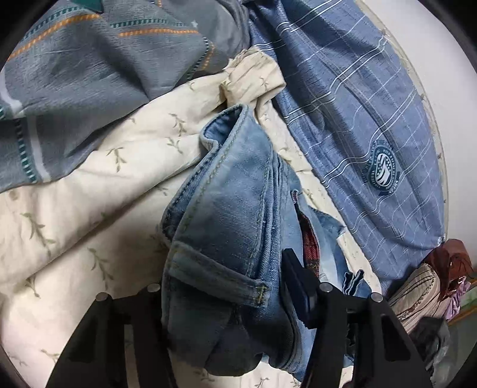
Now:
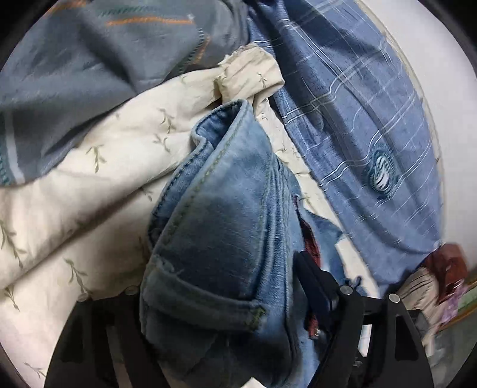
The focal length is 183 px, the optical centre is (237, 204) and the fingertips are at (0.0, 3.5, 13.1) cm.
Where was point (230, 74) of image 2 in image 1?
[234, 79]
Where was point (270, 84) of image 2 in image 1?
[272, 87]
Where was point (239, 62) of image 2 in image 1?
[242, 67]
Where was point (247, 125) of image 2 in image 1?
[246, 131]
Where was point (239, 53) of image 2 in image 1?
[242, 58]
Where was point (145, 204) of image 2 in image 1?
[161, 199]
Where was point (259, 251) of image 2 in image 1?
[259, 238]
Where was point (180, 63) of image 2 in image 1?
[188, 70]
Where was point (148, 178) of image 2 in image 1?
[164, 176]
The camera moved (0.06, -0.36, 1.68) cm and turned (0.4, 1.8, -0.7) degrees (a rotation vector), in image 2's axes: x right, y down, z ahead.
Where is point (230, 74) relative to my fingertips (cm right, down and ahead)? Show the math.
Same point in image 1: (234, 79)
Lens distortion: too large to triangulate
Estimated depth: about 16.7 cm
Right of the camera: about -0.8 cm
Down from the camera: about -14.7 cm
From the fingertips = (right, down, depth) - fingertips = (-0.8, -14.7, 16.7) - (0.0, 3.5, 13.1) = (-0.8, -18.2, 3.6) cm
Is that point where the fingertips would close? no
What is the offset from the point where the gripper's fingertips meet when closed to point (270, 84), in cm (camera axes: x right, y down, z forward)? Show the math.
Same point in image 1: (272, 87)
Lens distortion: too large to triangulate
Estimated depth: about 20.1 cm
Right of the camera: about 4.3 cm
Down from the camera: about -16.0 cm
From the fingertips = (right, down, depth) - fingertips = (4.3, -16.0, 20.1) - (0.0, 3.5, 13.1) = (4.3, -19.5, 7.0) cm
Is that point where the fingertips would close? no
